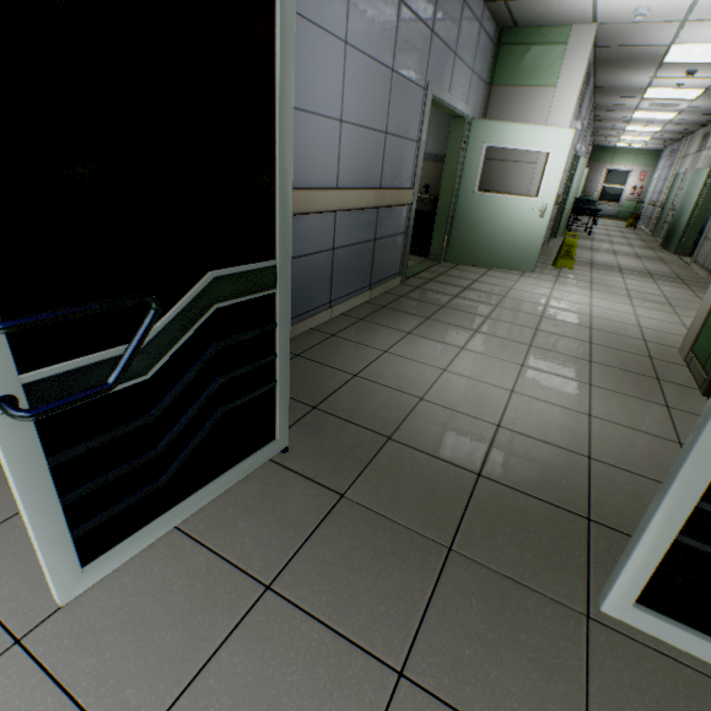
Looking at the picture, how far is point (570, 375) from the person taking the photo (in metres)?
3.07

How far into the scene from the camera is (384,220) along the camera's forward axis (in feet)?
13.8

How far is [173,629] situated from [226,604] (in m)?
0.16

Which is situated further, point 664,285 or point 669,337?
point 664,285

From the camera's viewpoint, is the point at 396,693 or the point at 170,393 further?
the point at 170,393

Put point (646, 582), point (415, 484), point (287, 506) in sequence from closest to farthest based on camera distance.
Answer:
point (646, 582)
point (287, 506)
point (415, 484)

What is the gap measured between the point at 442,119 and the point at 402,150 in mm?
3009

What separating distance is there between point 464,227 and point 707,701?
19.2 feet

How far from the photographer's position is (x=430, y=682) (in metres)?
1.15

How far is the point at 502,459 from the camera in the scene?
2076mm

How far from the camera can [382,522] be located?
1.65m

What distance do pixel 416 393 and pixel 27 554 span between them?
6.64 feet

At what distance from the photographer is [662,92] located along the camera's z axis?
318 inches

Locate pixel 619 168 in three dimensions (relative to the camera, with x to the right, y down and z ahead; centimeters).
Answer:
(1322, -933, 1933)

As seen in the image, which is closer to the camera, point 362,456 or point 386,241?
point 362,456

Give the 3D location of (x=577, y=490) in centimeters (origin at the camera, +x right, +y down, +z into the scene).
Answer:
(110, 67, 191)

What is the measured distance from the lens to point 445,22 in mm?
4103

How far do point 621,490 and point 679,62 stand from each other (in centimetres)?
783

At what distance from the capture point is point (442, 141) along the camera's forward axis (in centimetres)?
648

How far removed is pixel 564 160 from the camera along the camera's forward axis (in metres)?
5.59

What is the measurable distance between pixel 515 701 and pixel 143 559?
1.28 meters

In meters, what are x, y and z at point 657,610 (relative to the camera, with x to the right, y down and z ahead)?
(1.02, 0.86, 1.30)

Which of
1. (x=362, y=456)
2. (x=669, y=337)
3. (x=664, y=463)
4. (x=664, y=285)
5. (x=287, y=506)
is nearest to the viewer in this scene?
(x=287, y=506)
